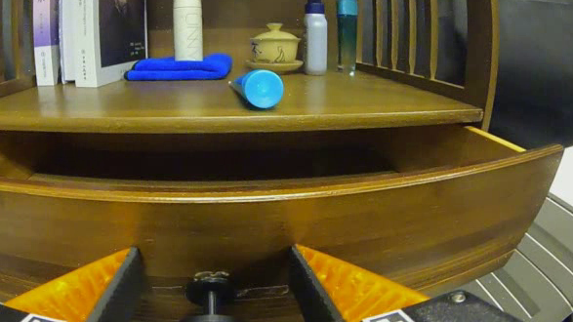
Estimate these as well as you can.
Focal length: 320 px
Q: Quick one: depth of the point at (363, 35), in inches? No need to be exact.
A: approximately 20 inches
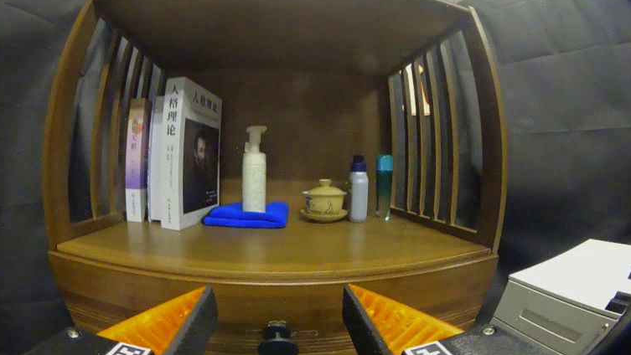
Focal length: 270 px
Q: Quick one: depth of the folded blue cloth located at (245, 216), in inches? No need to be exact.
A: approximately 17 inches
